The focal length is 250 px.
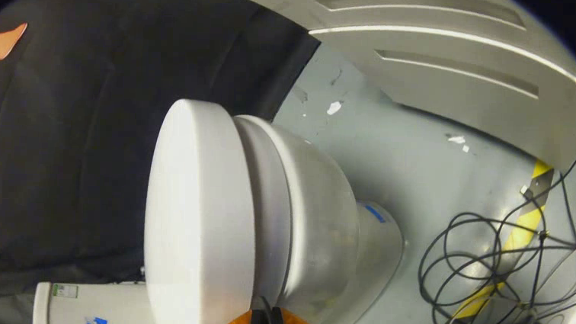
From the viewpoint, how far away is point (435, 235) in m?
0.479

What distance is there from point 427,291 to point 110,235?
1.238 meters

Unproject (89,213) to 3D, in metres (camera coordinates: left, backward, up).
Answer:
(0.822, -0.778, -0.196)

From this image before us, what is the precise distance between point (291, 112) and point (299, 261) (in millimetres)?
825

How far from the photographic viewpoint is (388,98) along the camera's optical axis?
654mm

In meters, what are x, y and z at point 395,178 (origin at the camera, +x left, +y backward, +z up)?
(-0.270, -0.592, -0.037)

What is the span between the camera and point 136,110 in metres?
0.740

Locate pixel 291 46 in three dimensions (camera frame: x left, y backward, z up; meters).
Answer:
(-0.026, -0.945, 0.561)

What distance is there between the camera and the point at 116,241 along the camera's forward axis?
3.000ft

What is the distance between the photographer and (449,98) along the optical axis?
0.374 meters

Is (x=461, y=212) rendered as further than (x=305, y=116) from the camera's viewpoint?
No

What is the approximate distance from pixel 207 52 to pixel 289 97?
36.6 cm

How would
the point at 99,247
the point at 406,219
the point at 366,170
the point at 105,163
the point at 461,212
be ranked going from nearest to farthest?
the point at 461,212
the point at 406,219
the point at 366,170
the point at 105,163
the point at 99,247

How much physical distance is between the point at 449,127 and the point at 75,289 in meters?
1.000

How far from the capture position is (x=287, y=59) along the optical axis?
969mm

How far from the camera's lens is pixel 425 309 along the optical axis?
0.423 metres

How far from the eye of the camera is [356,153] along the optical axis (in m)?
0.690

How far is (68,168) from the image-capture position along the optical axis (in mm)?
650

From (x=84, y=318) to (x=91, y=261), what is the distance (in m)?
0.813

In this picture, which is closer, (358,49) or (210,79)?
(358,49)

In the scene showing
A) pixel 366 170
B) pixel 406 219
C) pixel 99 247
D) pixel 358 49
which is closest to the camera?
pixel 358 49

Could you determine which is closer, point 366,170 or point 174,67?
point 366,170

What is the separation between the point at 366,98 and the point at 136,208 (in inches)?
39.35
